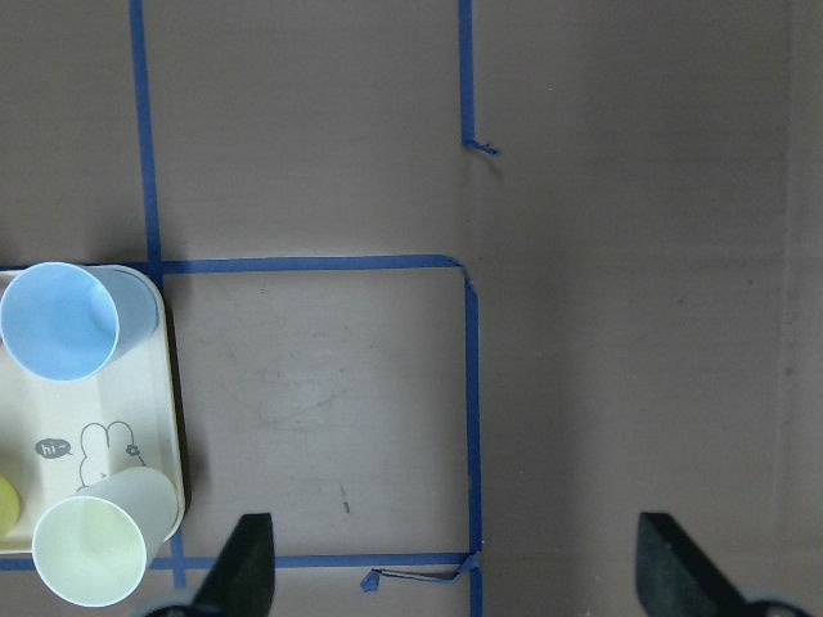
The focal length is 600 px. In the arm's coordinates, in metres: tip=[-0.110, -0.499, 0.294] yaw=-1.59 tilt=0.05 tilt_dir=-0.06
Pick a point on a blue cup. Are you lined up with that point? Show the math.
Blue cup: pixel (70, 318)
Spot straight below the gripper: (433, 361)
Gap right in the image ≈ -0.265 m
Gap up in the image ≈ 0.041 m
Image right, in the arm's axes = (cos(yaw), sin(yaw)) = (cos(-1.59), sin(-1.59)) = (-0.019, -1.000)
Image up, in the arm's axes = (-sin(yaw), cos(yaw)) = (1.000, -0.019)
Move = gap right · image right + gap up · image up = -0.265 · (-0.019, -1.000) + 0.041 · (1.000, -0.019) = (0.046, 0.264) m
New position = tip + move = (-0.110, -0.499) + (0.046, 0.264) = (-0.064, -0.235) m
Length of the move = √(0.046² + 0.264²) = 0.268 m
Lined up (within 0.02 m)? 0.268 ≥ 0.02, so no
